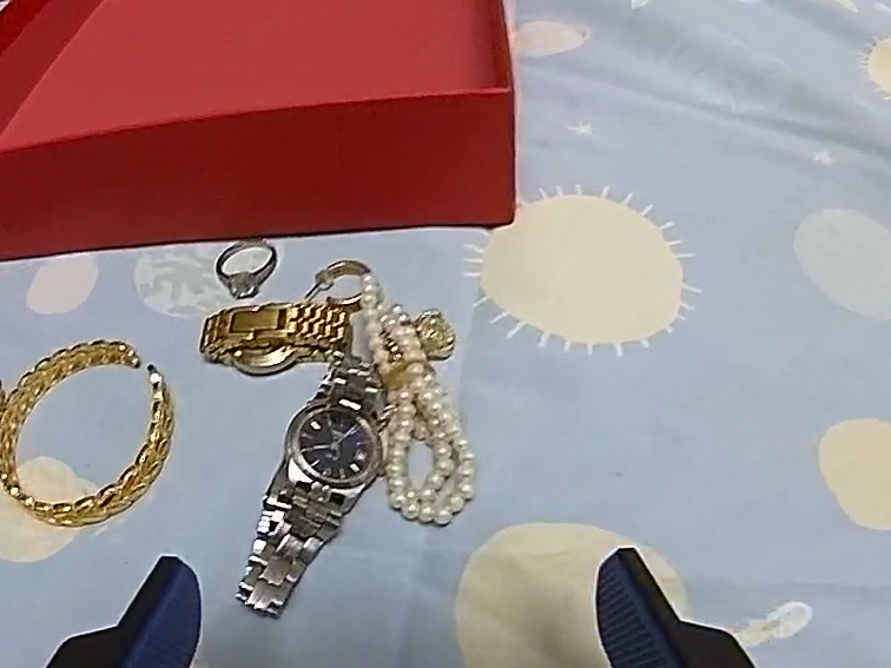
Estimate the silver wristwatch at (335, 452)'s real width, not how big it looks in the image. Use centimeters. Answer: I'd estimate 2.0 centimeters.
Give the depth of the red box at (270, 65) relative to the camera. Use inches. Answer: It's 11.9 inches away.
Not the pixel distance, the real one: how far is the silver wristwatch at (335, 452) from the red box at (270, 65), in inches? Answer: My estimate is 8.1 inches.
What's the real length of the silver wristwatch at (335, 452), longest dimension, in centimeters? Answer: Roughly 6.2 centimeters at its longest.
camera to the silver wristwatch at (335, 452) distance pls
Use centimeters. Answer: Somewhere near 17.5 centimeters.
